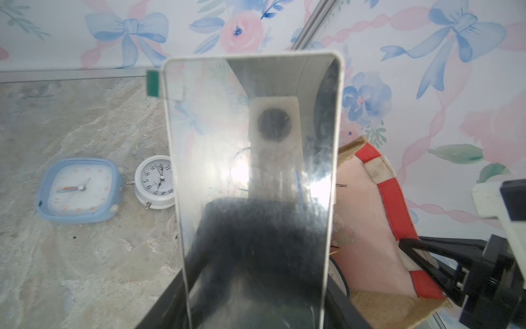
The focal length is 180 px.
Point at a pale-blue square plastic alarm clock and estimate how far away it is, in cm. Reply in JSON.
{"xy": [79, 196], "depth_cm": 27.6}
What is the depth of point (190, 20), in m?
0.416
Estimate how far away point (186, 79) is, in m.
0.062
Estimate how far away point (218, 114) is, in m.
0.063
